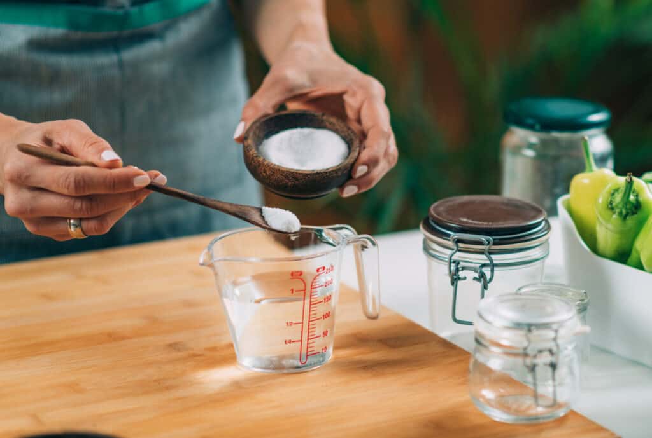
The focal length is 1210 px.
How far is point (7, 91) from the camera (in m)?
1.056
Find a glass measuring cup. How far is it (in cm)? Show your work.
Position in the image: (288, 292)
Endpoints: (226, 318), (377, 252)
Size in pixels = √((377 - 226)² + (318 - 252)²) = 165 px
True size ≈ 11.3 cm
Depth = focal length × true size / size in pixels = 1210 × 11.3 / 165 = 82.9 cm
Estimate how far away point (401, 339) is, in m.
0.876
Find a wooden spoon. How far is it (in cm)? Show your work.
Position in the image: (165, 190)
Endpoints: (19, 145), (285, 231)
Size in pixels = √((285 - 19)² + (231 - 145)²) = 280 px
True size ≈ 19.4 cm
Depth = focal length × true size / size in pixels = 1210 × 19.4 / 280 = 83.8 cm
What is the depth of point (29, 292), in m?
0.977
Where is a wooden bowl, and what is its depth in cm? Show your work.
Position in the image: (293, 175)
Endpoints: (242, 148), (353, 163)
Size in pixels = √((353 - 242)² + (163 - 148)²) = 112 px
True size ≈ 8.6 cm
Depth = focal length × true size / size in pixels = 1210 × 8.6 / 112 = 92.9 cm
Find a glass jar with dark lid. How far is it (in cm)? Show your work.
Position in the image: (479, 255)
Endpoints: (431, 327), (521, 200)
Size in pixels = √((521 - 431)² + (327 - 200)²) = 156 px
True size ≈ 11.2 cm
Depth = focal length × true size / size in pixels = 1210 × 11.2 / 156 = 86.9 cm
